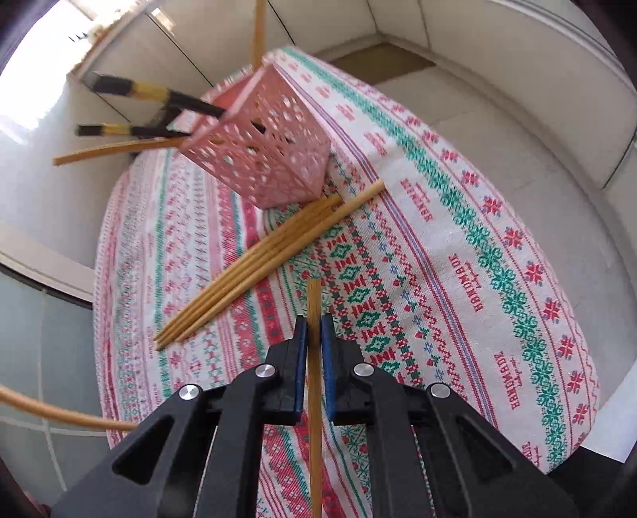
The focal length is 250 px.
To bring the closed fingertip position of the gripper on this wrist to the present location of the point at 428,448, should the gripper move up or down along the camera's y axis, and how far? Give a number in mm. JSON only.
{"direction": "down", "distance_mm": 18}

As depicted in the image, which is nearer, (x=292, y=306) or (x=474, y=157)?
(x=292, y=306)

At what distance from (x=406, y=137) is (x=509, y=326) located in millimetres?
170

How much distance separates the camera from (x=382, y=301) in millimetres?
150

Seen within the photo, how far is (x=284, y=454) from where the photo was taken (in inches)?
5.31

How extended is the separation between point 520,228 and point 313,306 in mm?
149

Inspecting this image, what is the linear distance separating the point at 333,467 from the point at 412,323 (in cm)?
10.9

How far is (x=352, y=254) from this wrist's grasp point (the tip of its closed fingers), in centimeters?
6.5

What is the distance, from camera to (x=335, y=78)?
267 millimetres

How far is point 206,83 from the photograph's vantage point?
2.535 feet

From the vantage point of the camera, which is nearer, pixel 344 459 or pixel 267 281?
pixel 344 459

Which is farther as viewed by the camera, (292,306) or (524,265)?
(292,306)

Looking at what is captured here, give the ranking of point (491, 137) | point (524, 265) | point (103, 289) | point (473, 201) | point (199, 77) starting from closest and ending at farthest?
point (524, 265), point (473, 201), point (103, 289), point (491, 137), point (199, 77)

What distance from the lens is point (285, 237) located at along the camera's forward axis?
19.3 centimetres

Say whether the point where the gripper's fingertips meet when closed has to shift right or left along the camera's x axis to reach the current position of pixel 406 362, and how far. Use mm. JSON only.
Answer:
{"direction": "right", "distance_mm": 54}

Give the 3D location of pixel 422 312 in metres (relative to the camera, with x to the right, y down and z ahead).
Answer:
(0.066, 0.029, 0.137)

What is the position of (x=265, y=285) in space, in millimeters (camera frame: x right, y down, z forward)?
(-38, 17, 190)

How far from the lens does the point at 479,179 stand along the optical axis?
147 mm

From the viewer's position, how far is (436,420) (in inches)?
2.14

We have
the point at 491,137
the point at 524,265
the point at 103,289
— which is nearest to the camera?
the point at 524,265

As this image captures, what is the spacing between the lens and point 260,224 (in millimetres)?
216

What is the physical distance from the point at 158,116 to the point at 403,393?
1189 mm

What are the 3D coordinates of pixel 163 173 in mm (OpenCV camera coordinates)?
(-272, -163, 362)

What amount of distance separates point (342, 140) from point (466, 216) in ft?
0.436

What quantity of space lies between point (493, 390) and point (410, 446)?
103mm

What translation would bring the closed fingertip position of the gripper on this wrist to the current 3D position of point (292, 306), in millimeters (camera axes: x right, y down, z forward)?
(-16, -6, 46)

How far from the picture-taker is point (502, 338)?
4.29 inches
